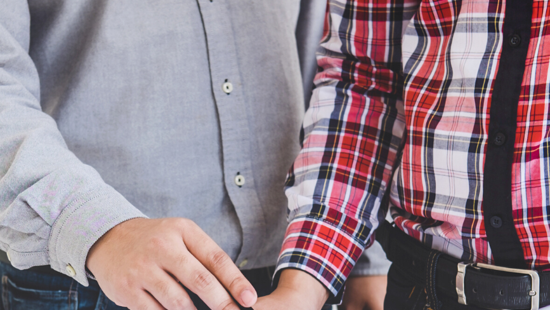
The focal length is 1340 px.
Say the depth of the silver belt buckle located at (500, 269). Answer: 42.4 in
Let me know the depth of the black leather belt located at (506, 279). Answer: 42.0 in
